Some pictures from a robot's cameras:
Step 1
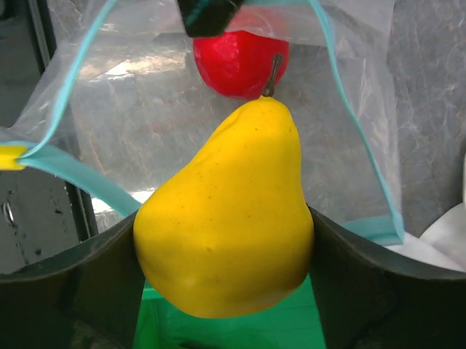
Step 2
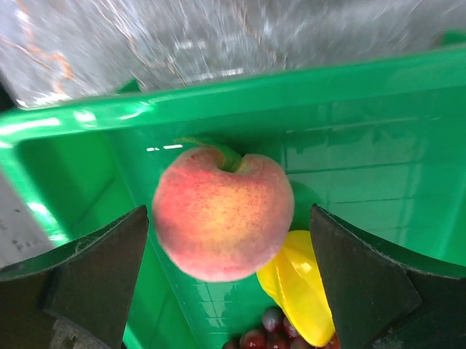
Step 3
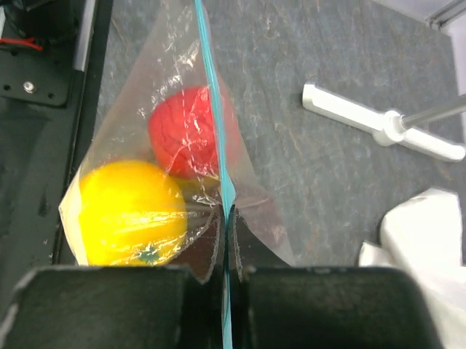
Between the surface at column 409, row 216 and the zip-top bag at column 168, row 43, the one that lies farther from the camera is the surface at column 409, row 216.
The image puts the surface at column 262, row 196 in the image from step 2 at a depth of 13.4 cm.
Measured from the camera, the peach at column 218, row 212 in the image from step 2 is 12.7 cm away.
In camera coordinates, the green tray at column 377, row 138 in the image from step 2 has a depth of 16.3 cm.
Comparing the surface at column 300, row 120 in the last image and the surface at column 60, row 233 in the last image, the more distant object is the surface at column 300, row 120 in the last image.
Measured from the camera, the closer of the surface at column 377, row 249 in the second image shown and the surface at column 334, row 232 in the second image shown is the surface at column 377, row 249 in the second image shown.
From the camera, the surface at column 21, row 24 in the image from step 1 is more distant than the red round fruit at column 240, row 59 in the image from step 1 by 5.4 cm.
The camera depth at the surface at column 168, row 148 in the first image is 28.1 cm.
